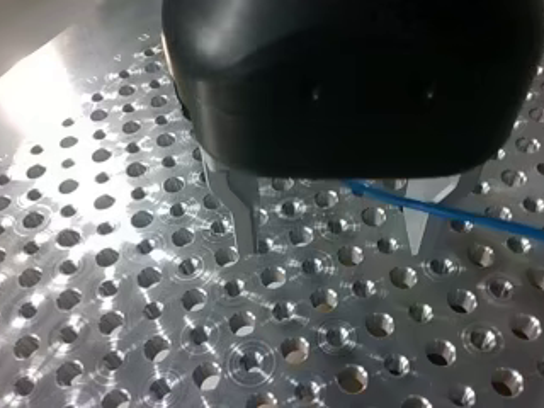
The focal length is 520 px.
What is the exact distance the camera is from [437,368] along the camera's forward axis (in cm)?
15.4

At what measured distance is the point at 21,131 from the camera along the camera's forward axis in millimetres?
250

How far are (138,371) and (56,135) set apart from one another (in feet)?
0.425

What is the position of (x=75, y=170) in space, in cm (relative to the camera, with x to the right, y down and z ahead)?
(-8.5, -1.4, 22.9)

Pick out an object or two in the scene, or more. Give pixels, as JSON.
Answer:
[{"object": "blue cable", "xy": [507, 228]}]

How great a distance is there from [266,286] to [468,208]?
0.265ft

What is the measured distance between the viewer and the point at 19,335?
0.180 metres

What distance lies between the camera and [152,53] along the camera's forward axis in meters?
0.280

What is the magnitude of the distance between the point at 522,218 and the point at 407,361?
0.234 feet

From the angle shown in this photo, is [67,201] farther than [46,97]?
No

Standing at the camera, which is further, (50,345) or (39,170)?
(39,170)

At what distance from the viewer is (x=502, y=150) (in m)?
0.206

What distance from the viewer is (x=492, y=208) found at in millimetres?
189

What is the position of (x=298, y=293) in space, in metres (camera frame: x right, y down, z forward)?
(0.009, 0.031, 0.177)

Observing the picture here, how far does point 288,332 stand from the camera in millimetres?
168

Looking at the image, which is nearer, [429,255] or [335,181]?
[429,255]

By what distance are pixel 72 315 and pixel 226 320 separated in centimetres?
5.5

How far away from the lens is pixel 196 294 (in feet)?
0.596
